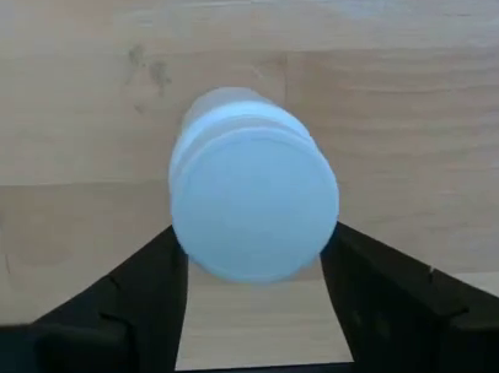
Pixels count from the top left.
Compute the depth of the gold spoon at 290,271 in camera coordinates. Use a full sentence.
I can't spot any gold spoon.
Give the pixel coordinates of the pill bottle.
255,199
